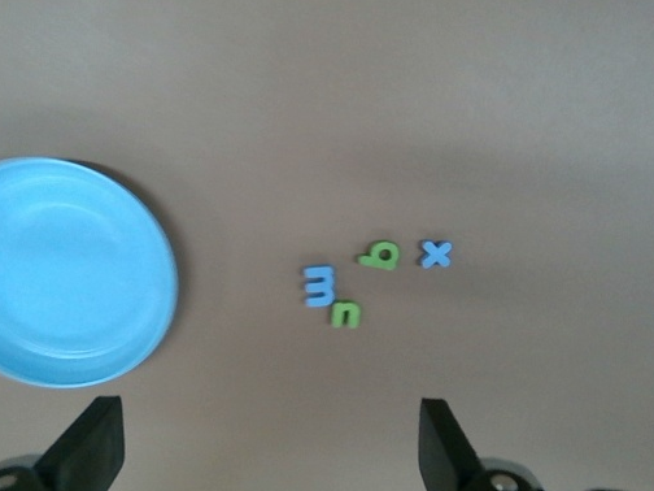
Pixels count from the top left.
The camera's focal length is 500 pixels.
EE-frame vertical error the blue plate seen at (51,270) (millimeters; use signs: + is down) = -10
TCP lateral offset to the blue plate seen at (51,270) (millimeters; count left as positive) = 205
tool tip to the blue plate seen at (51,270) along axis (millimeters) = 265
